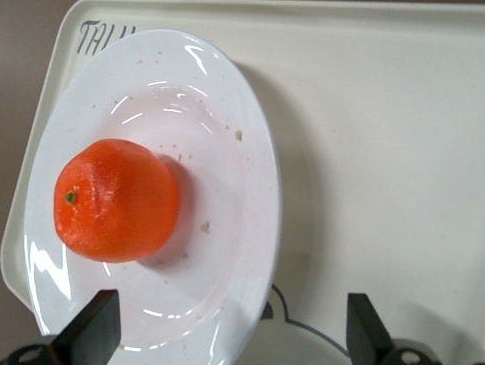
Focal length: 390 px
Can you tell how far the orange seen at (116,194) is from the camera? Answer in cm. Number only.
20.6
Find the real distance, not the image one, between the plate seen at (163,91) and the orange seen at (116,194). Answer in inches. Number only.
3.1
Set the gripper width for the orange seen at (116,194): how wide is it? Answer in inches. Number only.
2.7
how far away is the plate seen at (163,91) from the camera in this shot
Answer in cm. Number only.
25.0
